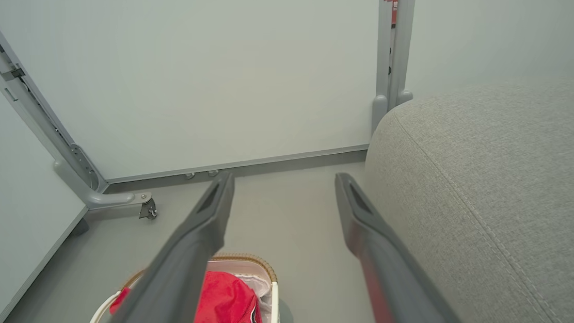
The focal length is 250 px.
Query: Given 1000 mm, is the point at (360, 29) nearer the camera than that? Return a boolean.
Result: True
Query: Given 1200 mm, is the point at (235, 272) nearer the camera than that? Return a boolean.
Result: True
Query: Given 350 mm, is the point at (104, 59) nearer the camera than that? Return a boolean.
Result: False
